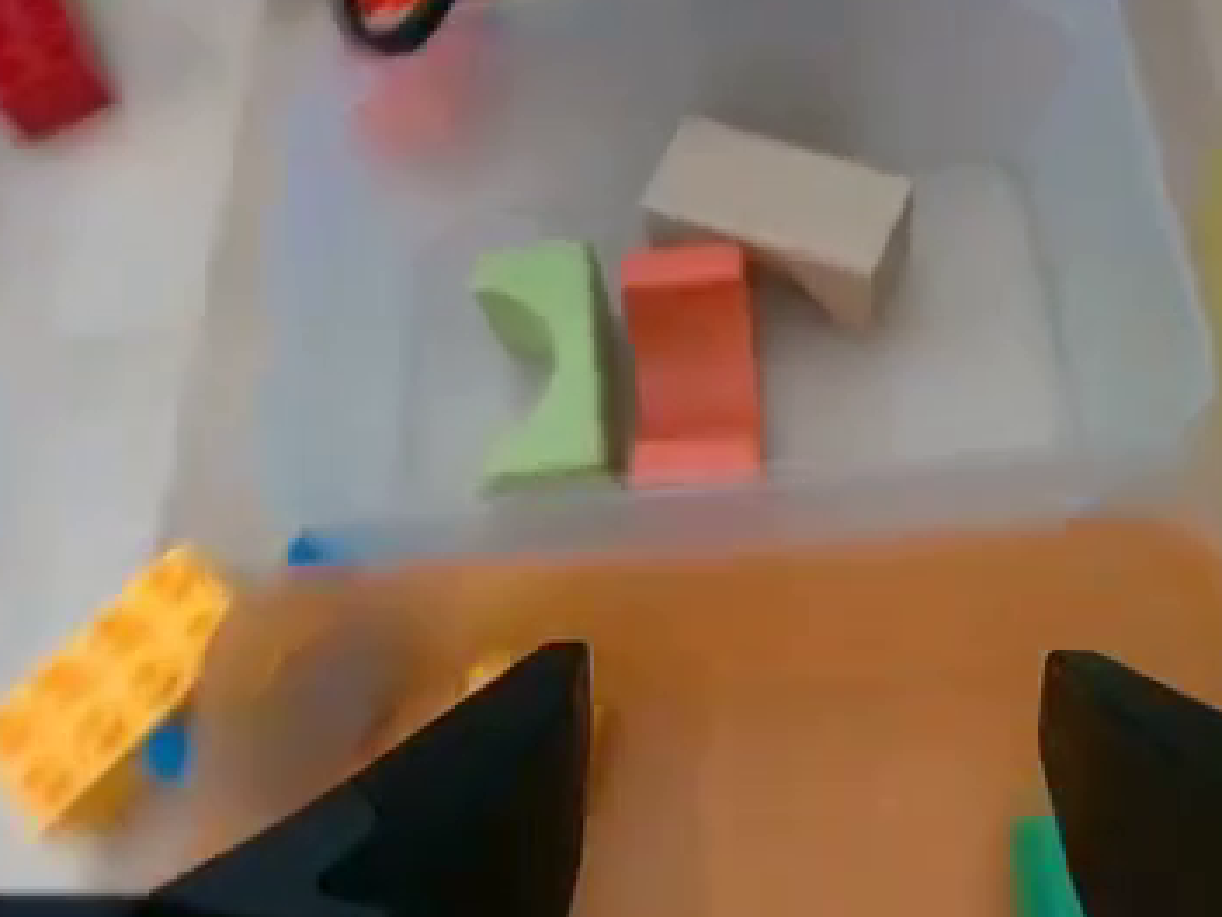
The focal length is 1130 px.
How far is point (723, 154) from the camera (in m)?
0.27
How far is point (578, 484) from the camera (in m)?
0.25
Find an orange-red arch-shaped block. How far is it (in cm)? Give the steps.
Pixel: (689, 303)
Edge pixels: (636, 366), (754, 362)
Apparent span = sqrt((754 - 636)^2 + (366 - 362)^2) = 118 px
Real span ≈ 2.8 cm
Depth = focal length * real span / apparent span = 1130 * 2.8 / 118 = 26.8 cm
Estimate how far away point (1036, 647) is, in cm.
24.0
